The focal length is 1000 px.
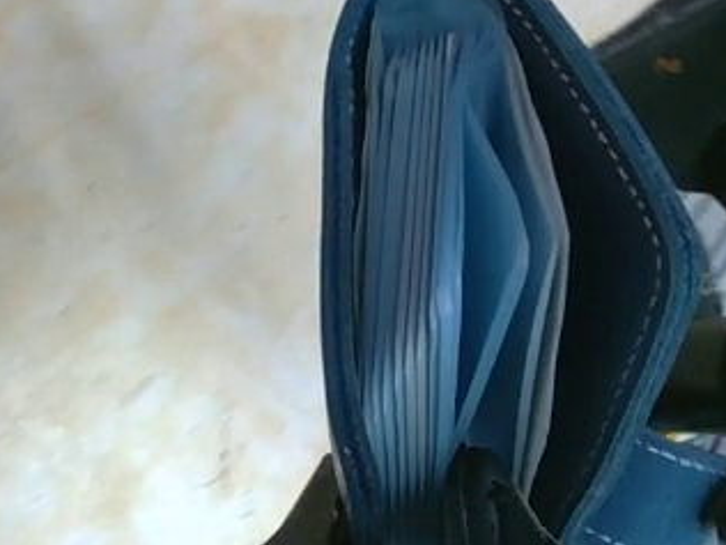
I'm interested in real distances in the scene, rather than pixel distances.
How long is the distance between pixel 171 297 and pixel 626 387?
0.726 ft

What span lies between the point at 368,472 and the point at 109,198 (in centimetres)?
22.0

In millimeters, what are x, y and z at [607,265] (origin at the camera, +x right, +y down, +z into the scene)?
(33, -1, 133)

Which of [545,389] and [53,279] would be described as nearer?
[545,389]

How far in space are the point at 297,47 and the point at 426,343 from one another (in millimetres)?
275

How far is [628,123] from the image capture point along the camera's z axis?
130 millimetres

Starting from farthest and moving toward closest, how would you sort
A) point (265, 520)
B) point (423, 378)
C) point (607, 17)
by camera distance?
point (607, 17) > point (265, 520) > point (423, 378)

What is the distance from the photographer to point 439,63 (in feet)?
0.409

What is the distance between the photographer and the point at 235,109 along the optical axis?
0.354 metres

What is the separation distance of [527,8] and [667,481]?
0.232 feet

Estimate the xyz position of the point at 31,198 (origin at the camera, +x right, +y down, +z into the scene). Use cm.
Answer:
(-9.7, -2.1, 29.9)

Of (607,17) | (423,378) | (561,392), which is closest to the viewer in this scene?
(423,378)

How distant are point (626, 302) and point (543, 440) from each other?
0.022m

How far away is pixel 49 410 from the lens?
0.301 meters

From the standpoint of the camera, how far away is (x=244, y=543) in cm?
35.2

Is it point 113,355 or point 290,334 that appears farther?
point 290,334

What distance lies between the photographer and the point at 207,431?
341mm

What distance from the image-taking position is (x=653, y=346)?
0.133 metres

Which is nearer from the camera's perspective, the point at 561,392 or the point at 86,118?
the point at 561,392

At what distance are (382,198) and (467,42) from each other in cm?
2.4

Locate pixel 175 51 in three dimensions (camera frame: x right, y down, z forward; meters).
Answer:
(-0.061, -0.072, 0.337)

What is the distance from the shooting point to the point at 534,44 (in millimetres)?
130

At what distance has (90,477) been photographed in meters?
0.310
